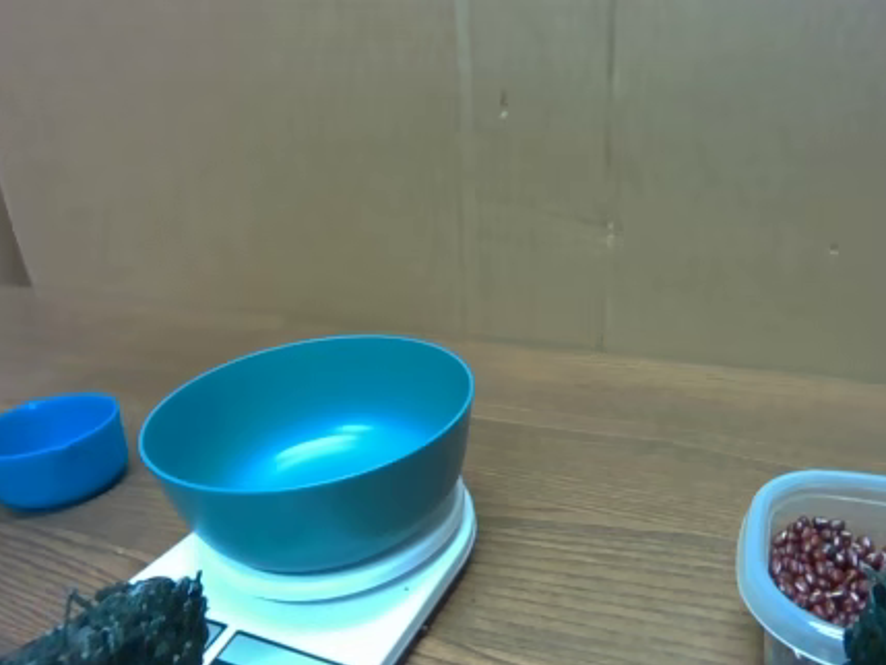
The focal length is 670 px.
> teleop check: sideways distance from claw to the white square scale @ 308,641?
left by 105 millimeters
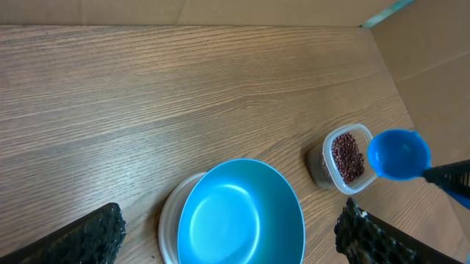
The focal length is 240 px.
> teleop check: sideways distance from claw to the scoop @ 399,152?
right by 287 millimeters
